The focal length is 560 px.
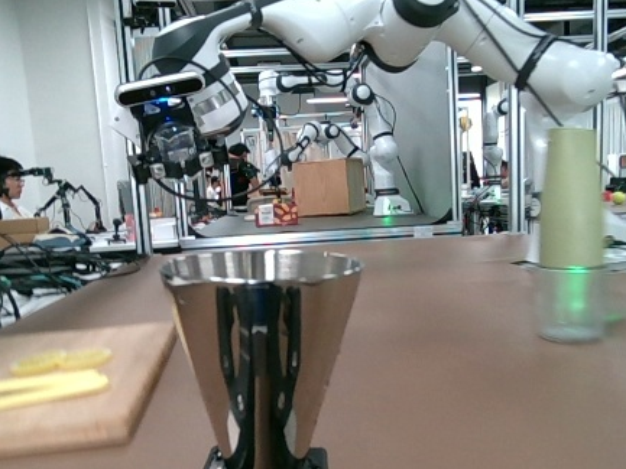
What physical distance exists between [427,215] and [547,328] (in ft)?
7.616

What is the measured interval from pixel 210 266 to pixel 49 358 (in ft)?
1.745

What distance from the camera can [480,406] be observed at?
1.486 feet

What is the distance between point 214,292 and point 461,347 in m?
0.556

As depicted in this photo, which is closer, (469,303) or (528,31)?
(469,303)

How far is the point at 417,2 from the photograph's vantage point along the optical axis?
3.000 feet

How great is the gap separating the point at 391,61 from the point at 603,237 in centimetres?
53.0

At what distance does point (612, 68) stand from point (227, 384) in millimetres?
1033

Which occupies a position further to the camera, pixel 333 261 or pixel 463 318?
pixel 463 318

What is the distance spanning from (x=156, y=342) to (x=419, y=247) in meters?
1.067

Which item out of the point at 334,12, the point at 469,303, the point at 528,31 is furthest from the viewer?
the point at 528,31

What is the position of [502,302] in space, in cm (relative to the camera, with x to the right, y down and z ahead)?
(27.9, 10.1, 82.5)

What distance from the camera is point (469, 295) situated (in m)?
0.899

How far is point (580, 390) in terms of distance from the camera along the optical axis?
477 mm

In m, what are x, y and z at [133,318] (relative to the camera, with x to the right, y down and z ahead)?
(-0.285, 0.133, 0.877)

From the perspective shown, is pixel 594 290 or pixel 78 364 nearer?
pixel 78 364

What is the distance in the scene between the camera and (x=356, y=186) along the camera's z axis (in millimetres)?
3534

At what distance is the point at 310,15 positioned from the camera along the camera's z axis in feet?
2.959

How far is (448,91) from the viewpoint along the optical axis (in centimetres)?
247.6

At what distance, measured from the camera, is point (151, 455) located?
397 mm

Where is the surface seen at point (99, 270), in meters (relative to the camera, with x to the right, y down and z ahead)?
(-0.582, 0.099, 1.506)

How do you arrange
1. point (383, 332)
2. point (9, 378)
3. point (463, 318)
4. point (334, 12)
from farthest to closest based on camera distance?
point (334, 12) > point (463, 318) > point (383, 332) > point (9, 378)

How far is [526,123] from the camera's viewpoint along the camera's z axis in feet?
3.490
